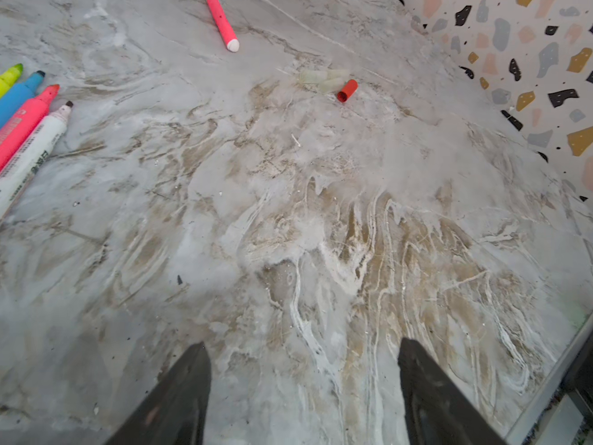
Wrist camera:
The in-plane displacement between the gripper axis and the white pen at pixel (11, 180) amounts to 19.1 centimetres left and 0.3 centimetres up.
Measured at the fingertips, my distance to the red cap at pixel (347, 91) is 36.6 centimetres.
The z-distance from the camera to the white pen at pixel (11, 180) is 19.9 centimetres.
